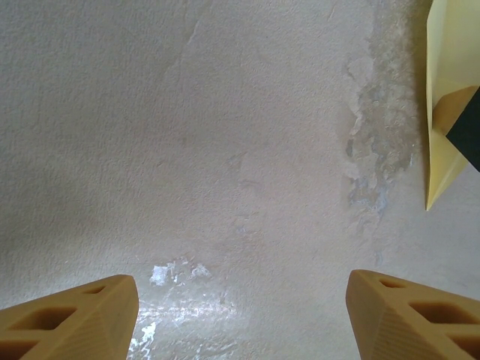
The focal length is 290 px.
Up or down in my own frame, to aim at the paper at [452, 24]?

Up.

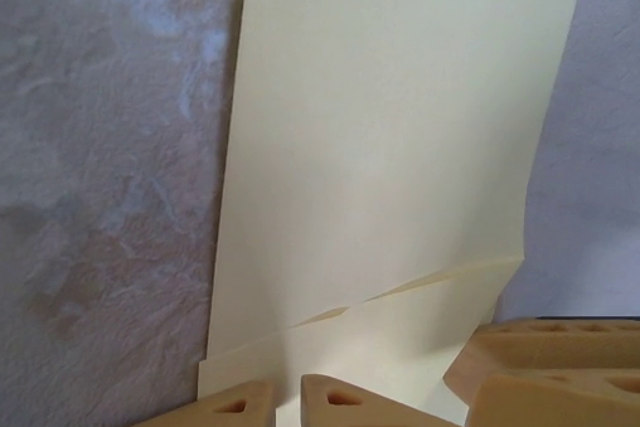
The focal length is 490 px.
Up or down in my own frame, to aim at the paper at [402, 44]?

Up.

